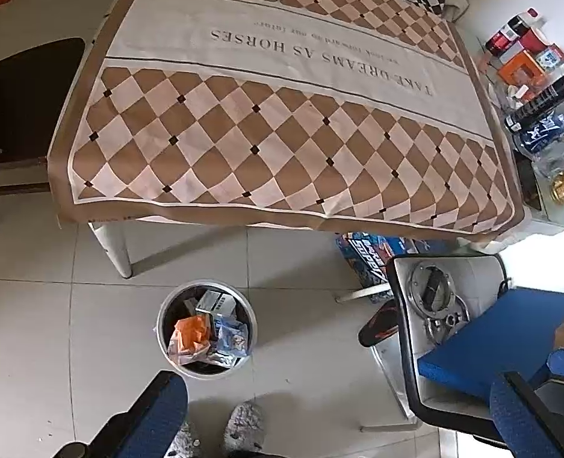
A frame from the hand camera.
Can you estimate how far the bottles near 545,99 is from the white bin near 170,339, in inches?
42.6 inches
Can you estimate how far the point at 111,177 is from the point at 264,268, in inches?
32.7 inches
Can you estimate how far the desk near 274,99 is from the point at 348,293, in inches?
35.2 inches
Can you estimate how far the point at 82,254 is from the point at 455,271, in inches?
45.1 inches
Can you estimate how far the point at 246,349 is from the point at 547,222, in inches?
31.6 inches
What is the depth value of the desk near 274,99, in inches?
22.6 inches
